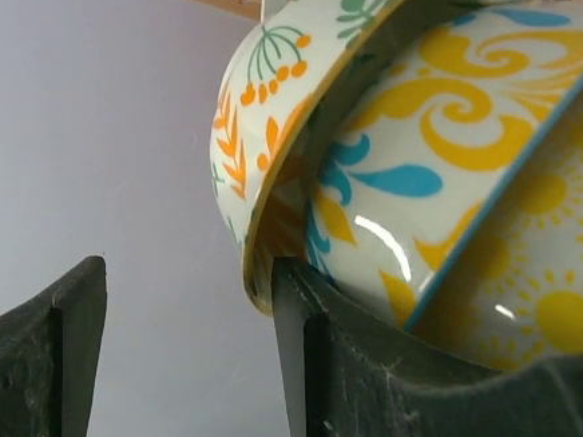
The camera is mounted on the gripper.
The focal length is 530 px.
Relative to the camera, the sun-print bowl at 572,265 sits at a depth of 9 centimeters.
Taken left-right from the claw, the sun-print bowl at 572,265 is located 7 centimeters right.
